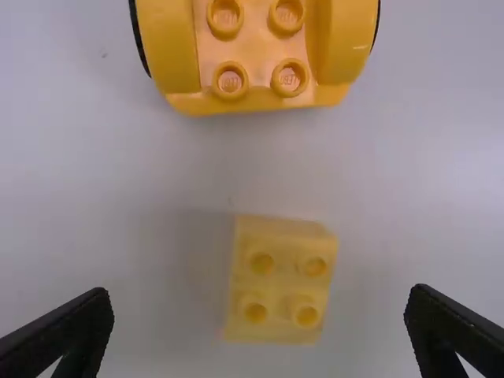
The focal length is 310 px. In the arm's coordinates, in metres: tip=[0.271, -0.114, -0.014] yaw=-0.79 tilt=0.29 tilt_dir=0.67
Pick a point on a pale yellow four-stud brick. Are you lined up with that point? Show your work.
Pale yellow four-stud brick: pixel (279, 281)
Where the gripper would land: (260, 302)
Gap right in the image ~ 0.006 m
Gap up in the image ~ 0.007 m
Image right, in the arm's axes = (cos(yaw), sin(yaw)) = (cos(-0.79), sin(-0.79)) = (0.704, -0.710)
Image up, in the arm's axes = (-sin(yaw), cos(yaw)) = (0.710, 0.704)
Move = gap right * image right + gap up * image up = 0.006 * (0.704, -0.710) + 0.007 * (0.710, 0.704) = (0.009, 0.001) m
Target = tip + move = (0.271, -0.114) + (0.009, 0.001) = (0.280, -0.113) m
Length of the move = sqrt(0.009**2 + 0.001**2) = 0.009 m
Lined up (within 0.02 m)? 0.009 < 0.02, so yes
